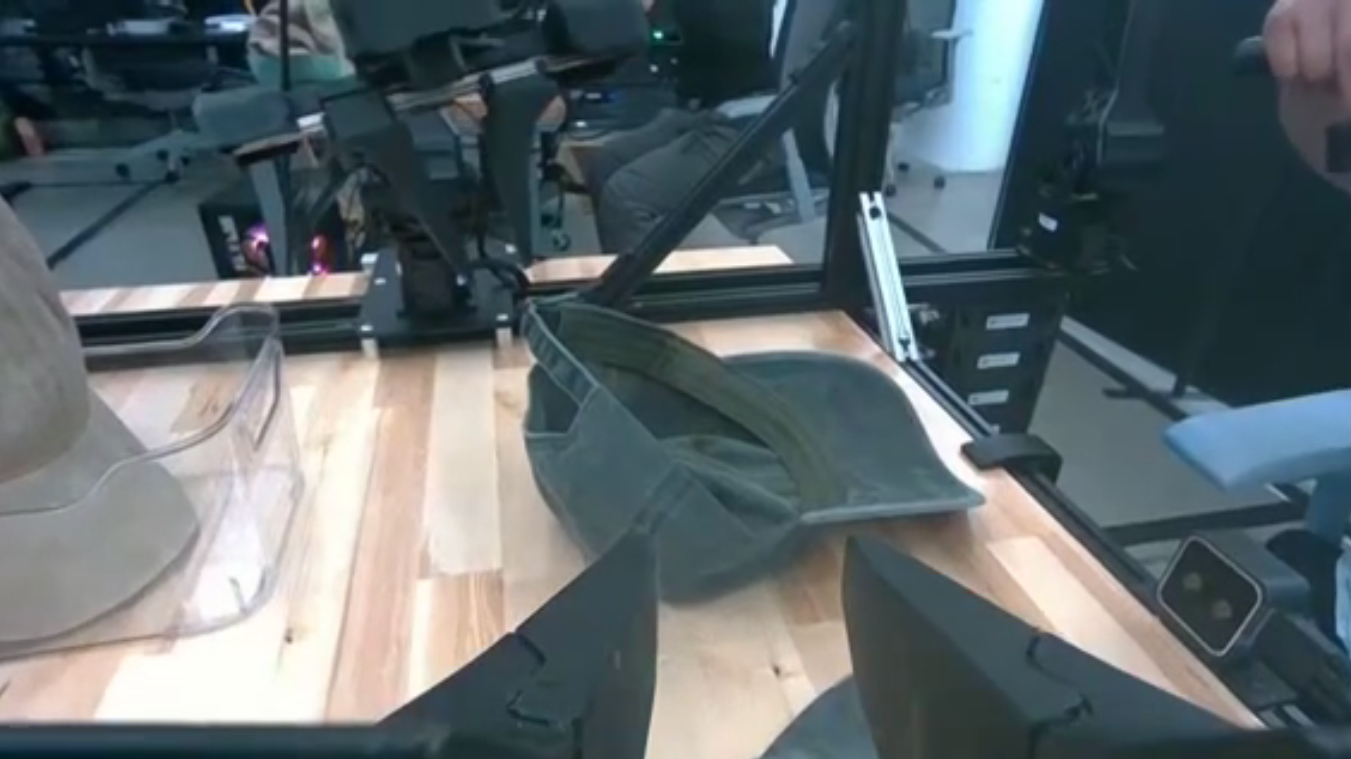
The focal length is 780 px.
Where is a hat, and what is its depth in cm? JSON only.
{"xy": [784, 432], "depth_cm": 49.9}
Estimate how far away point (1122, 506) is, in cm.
184.6
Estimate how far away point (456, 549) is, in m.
0.43
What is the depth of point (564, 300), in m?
0.44
